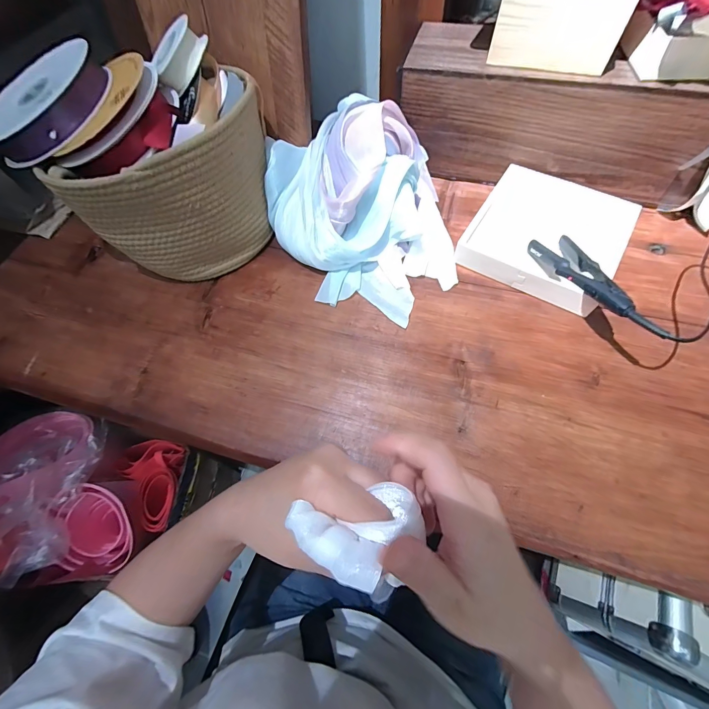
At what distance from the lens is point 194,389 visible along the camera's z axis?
1.469ft

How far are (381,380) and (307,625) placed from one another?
12.58 inches

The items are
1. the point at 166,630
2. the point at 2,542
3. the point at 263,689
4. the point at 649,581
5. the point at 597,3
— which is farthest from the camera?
the point at 2,542

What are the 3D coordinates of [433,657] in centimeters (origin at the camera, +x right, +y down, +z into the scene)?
(10.9, 41.9, 45.8)

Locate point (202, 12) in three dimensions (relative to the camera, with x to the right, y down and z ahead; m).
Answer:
(-0.214, -0.481, 0.467)

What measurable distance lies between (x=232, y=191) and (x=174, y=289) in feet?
0.610

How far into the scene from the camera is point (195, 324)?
0.497 metres

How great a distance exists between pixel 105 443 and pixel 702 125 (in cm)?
124.5

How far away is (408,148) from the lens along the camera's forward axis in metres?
0.523

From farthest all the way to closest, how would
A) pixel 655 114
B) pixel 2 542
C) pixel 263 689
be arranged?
pixel 2 542 > pixel 655 114 > pixel 263 689

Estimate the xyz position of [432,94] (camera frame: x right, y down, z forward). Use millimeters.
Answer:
(120, -399, 509)

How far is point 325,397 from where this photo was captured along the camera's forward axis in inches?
16.98

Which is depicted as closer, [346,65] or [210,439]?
[210,439]

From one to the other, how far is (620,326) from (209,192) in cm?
58.3

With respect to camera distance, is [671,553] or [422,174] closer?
[671,553]

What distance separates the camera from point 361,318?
19.01 inches

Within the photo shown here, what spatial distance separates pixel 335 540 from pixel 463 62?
63.6 cm

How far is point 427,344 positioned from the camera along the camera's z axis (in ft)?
1.502

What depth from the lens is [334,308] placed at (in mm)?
493

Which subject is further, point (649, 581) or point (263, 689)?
point (649, 581)

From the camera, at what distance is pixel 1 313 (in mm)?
535

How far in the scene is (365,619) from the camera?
0.475 m

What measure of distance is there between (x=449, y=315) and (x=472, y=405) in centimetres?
13.6
